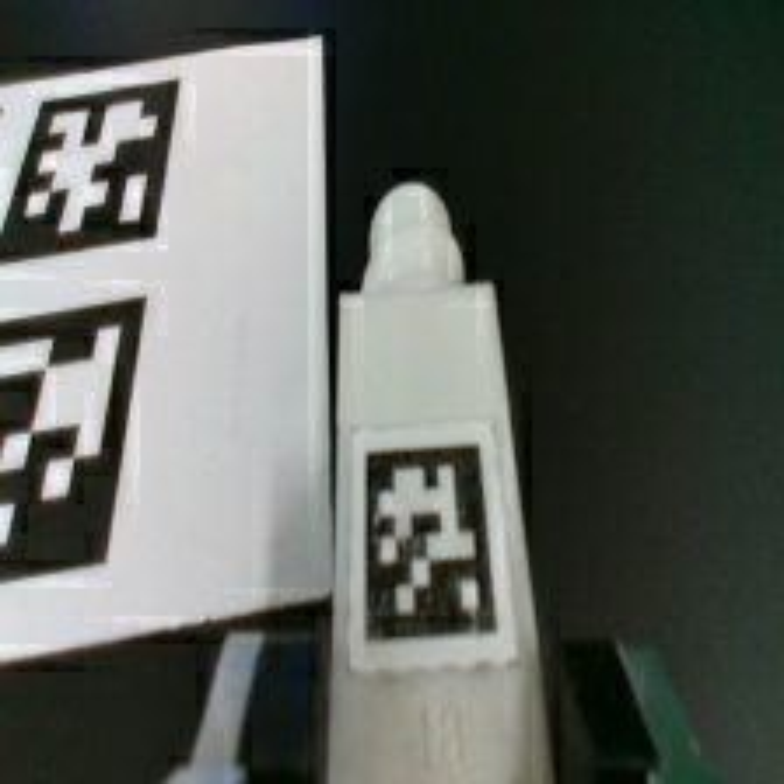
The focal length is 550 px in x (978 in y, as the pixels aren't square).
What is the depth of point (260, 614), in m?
0.12
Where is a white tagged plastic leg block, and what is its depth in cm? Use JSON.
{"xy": [435, 673], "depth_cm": 7.2}
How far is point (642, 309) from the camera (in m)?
0.15
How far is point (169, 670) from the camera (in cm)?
11.3
